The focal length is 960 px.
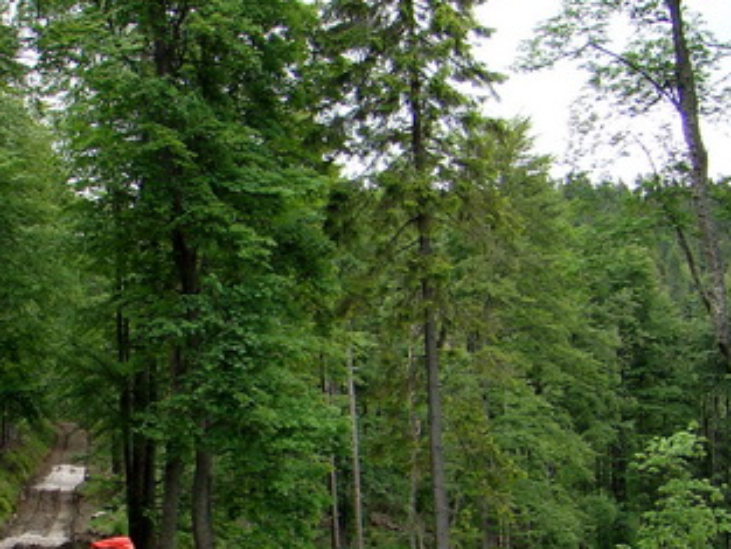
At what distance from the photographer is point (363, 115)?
1908 centimetres

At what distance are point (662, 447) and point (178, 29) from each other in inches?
647

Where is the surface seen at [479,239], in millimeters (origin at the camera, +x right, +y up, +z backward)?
(2066, 600, -19539)

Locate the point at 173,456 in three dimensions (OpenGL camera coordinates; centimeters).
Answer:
(-382, -364, -1872)

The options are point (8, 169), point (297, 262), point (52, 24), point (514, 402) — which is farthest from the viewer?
point (514, 402)

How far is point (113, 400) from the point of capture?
23.1 metres

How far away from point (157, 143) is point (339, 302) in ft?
17.8

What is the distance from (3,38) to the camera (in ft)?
55.9

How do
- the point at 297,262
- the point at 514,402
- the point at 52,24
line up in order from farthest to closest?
1. the point at 514,402
2. the point at 297,262
3. the point at 52,24

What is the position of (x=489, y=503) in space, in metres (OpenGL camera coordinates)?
(3.49, -6.68, -28.51)

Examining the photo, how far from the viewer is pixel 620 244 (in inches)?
709

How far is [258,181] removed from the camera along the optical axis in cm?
1800

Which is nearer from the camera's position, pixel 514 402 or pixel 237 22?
pixel 237 22

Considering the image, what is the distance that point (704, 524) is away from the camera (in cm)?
2701

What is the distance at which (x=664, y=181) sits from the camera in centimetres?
1735

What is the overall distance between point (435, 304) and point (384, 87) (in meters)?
4.14

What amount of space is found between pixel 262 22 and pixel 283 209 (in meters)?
3.75

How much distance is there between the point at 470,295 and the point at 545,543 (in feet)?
52.0

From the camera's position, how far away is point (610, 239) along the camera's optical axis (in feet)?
57.0

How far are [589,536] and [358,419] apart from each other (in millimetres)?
13910

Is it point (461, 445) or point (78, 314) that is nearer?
point (78, 314)

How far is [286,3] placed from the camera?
19634 millimetres

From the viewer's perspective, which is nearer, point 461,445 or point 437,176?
point 437,176
